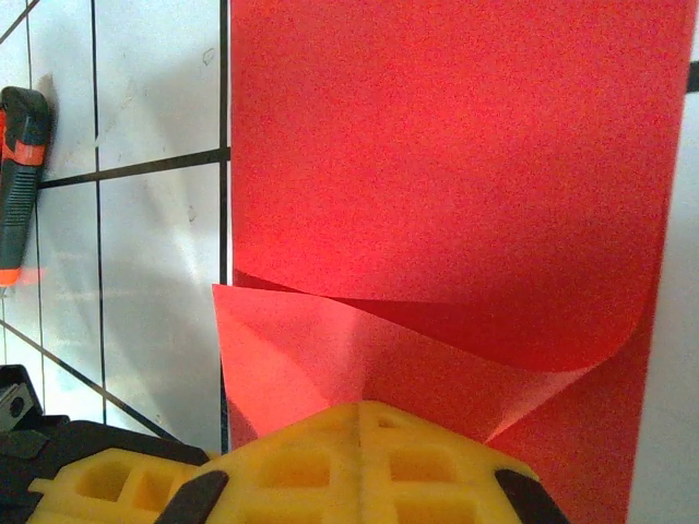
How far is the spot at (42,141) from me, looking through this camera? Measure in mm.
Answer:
223 millimeters.
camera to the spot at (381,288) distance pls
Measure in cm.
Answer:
9 centimeters.
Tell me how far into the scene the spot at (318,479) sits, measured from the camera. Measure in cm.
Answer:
7 centimeters.
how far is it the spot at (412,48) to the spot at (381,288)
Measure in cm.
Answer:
5 centimeters.
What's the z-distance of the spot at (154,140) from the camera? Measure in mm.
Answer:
155 millimeters.
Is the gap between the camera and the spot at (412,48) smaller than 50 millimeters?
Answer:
No.
